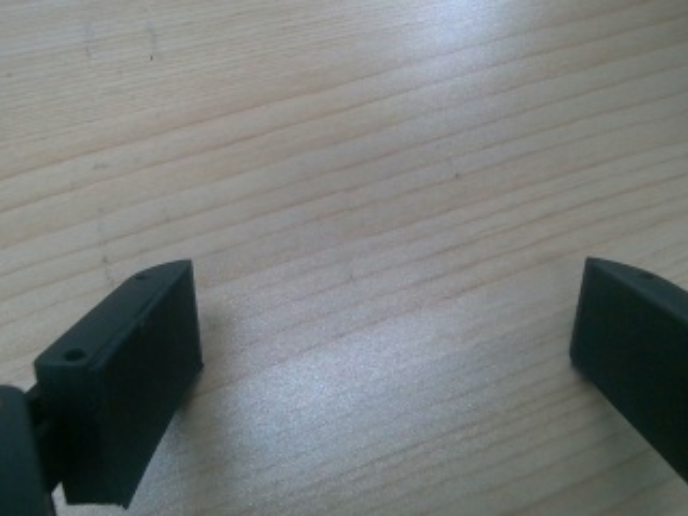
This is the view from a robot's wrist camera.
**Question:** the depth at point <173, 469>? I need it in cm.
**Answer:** 9.2cm

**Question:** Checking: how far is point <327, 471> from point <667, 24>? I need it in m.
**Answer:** 0.177m

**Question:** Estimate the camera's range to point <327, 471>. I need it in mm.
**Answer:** 93mm

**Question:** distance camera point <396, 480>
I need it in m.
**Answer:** 0.092m

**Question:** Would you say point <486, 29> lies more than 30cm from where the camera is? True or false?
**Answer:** False

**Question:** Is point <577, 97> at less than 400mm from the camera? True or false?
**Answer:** True

